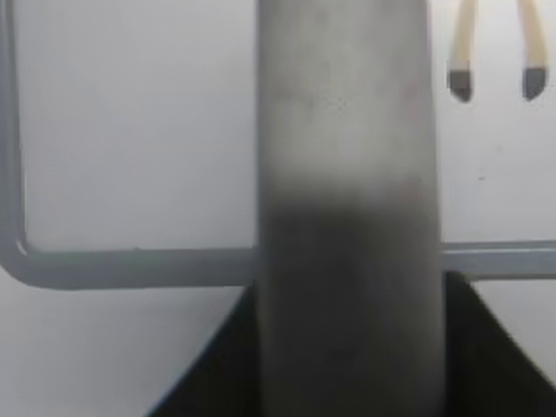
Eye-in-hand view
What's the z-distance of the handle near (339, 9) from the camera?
3.4 inches
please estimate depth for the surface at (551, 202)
7.2 inches
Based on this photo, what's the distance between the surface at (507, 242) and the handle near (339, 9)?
4.5 inches
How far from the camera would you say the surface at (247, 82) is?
7.6 inches
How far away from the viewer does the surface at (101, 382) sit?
8.5 inches
